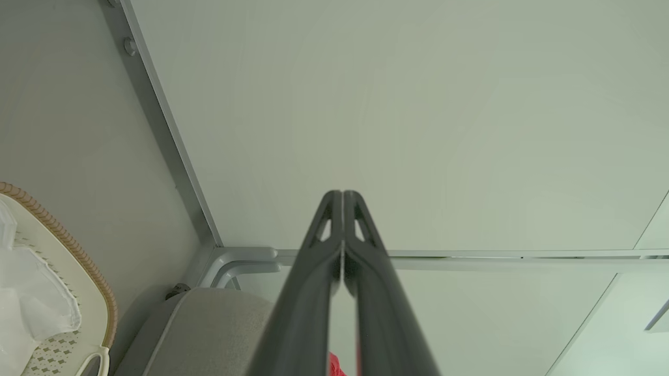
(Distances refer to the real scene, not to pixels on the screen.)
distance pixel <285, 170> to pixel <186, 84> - 27.6 cm
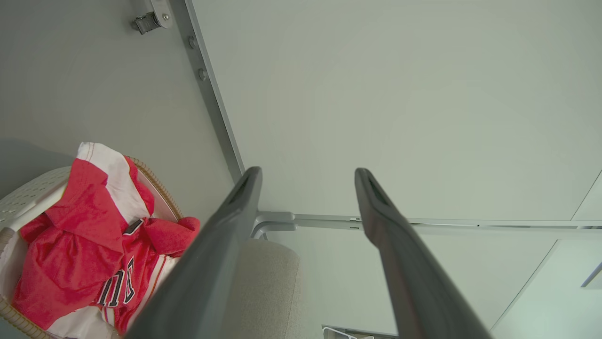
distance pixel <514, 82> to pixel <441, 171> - 29.8 cm
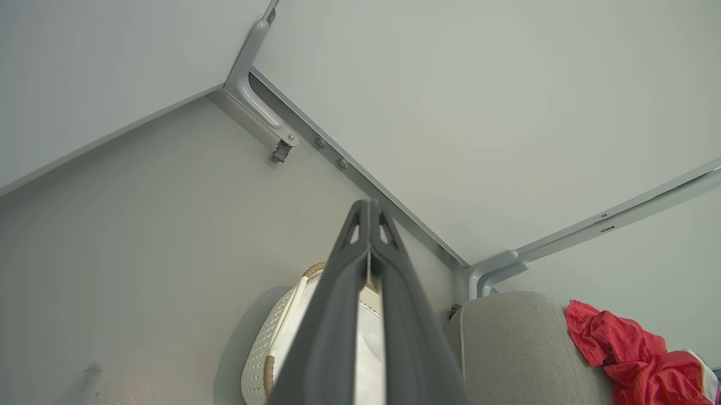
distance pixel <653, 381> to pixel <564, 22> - 65.1 cm
